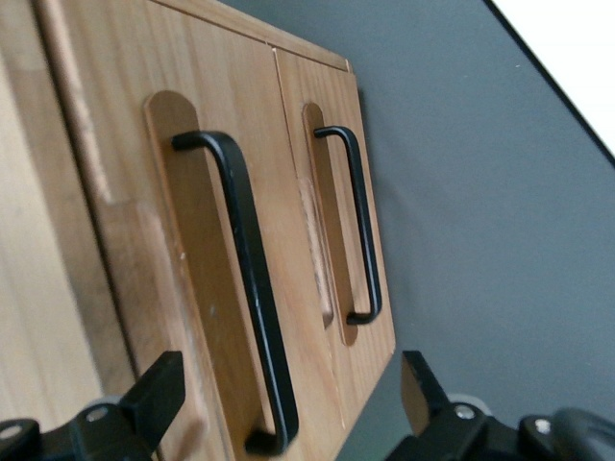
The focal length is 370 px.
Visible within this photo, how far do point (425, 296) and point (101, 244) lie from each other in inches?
14.29

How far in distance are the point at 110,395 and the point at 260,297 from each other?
6.7cm

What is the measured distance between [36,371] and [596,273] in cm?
42.1

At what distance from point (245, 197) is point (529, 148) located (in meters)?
0.301

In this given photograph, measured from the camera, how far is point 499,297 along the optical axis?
38.7 centimetres

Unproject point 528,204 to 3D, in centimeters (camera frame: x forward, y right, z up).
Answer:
(35.5, 20.9, 2.6)

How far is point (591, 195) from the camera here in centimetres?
33.0

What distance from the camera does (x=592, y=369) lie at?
361mm

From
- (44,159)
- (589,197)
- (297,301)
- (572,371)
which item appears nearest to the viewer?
(44,159)

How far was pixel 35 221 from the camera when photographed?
121 millimetres

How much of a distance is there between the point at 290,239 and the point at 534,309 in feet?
0.919

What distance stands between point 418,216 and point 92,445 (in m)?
0.371

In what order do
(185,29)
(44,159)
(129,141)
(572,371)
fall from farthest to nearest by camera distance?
1. (572,371)
2. (185,29)
3. (129,141)
4. (44,159)

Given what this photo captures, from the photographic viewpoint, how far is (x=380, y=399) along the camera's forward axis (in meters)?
0.484

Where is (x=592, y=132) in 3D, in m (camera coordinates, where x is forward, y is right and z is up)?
(0.320, 0.245, 0.086)

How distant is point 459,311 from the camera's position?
1.345ft

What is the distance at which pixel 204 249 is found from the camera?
0.176 metres

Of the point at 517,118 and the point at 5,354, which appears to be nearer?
the point at 5,354

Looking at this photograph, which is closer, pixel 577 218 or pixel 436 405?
pixel 436 405

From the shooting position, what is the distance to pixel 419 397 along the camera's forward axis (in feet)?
0.365

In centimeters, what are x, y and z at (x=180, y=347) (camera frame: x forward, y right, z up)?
(15.8, -5.6, -5.0)

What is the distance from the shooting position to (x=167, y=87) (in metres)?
0.169

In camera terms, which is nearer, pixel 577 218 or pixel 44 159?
pixel 44 159
